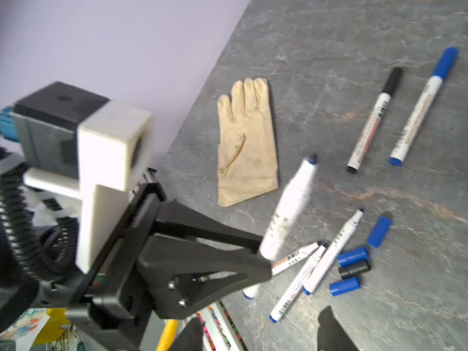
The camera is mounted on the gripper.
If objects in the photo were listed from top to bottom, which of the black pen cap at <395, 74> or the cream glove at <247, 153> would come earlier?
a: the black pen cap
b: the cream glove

a

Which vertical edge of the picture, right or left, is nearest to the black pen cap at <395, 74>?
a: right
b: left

a

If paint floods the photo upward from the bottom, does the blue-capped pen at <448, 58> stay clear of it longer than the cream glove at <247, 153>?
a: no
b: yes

b

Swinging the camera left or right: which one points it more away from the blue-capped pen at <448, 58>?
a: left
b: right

a

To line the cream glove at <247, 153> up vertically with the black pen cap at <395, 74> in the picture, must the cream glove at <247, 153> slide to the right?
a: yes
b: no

a

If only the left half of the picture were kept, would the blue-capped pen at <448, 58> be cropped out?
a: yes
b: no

a

